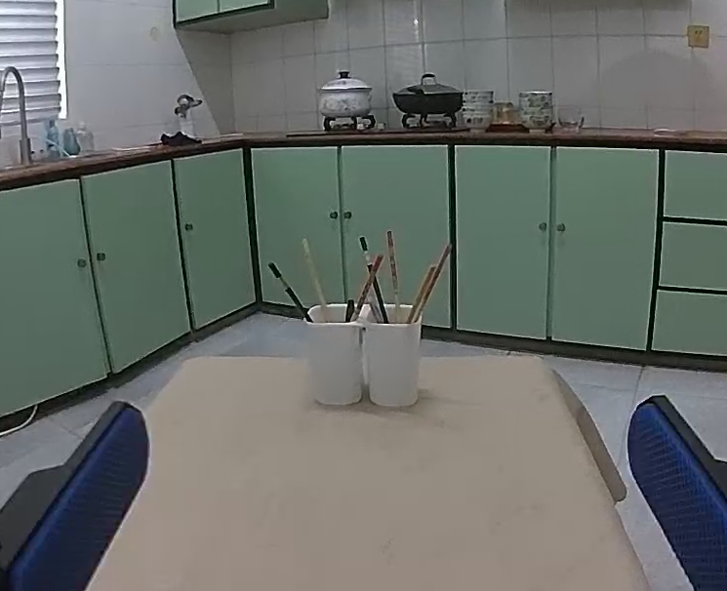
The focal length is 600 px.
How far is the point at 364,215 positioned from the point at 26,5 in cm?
166.4

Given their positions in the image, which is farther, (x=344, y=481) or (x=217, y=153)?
(x=217, y=153)

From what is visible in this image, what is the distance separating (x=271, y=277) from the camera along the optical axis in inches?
103.51

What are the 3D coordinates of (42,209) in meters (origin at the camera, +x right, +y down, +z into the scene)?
(-1.004, -0.245, 1.667)

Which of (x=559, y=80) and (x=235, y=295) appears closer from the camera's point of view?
(x=559, y=80)

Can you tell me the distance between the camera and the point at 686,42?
77.46 inches

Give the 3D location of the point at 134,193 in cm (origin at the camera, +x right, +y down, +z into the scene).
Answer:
(-81.4, -34.5, 199.2)

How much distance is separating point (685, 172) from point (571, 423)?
1.320m

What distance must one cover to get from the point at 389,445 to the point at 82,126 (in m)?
2.212

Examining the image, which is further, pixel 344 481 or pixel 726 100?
pixel 726 100

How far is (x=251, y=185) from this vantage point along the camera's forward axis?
254.2 cm

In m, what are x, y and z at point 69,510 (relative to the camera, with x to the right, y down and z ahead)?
(-0.049, 0.037, 0.087)

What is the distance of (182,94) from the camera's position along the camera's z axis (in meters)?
2.785

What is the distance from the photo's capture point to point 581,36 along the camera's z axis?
217.5 cm

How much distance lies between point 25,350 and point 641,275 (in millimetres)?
2003

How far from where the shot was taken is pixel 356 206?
2.304m

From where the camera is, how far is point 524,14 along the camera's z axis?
225.8cm

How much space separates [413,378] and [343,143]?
161.7cm

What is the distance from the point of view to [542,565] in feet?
1.612

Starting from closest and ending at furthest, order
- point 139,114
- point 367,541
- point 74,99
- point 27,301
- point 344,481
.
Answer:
point 367,541, point 344,481, point 27,301, point 74,99, point 139,114

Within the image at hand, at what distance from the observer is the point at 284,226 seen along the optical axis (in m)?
2.512

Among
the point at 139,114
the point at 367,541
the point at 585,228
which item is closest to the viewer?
the point at 367,541

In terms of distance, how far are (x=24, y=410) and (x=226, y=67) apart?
6.951ft
